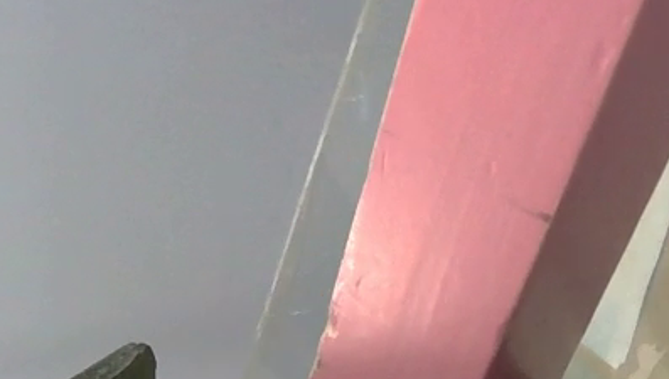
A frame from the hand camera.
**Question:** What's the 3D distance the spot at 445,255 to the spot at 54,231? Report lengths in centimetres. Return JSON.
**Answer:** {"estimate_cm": 69.8}

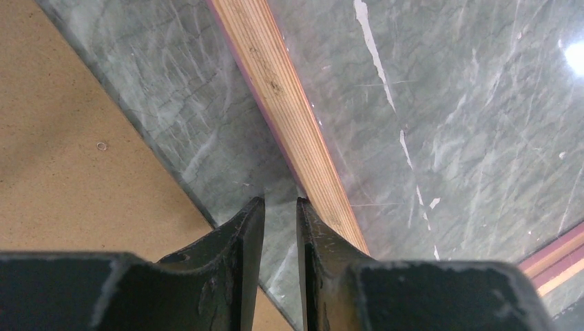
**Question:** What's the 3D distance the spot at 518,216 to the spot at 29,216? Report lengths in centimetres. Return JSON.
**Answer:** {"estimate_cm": 30.5}

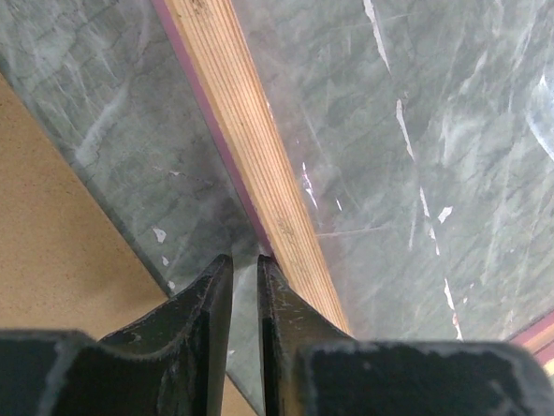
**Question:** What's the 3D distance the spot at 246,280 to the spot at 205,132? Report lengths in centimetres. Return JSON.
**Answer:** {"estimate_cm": 6.1}

